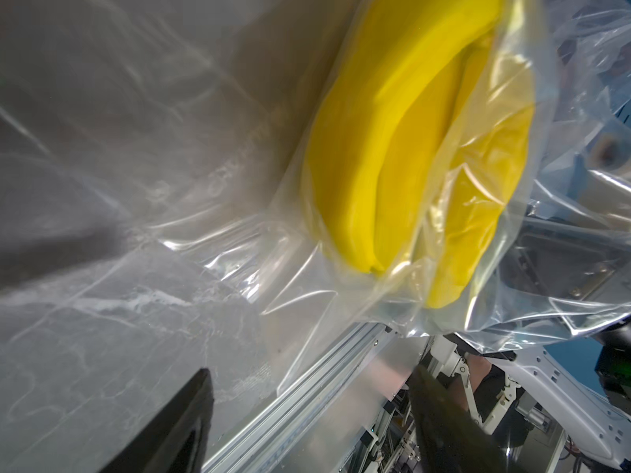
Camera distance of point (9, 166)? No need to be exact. 8 cm
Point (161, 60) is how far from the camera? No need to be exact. 9 cm
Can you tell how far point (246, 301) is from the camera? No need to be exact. 18 cm
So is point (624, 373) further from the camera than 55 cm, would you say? no
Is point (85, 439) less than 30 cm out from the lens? yes
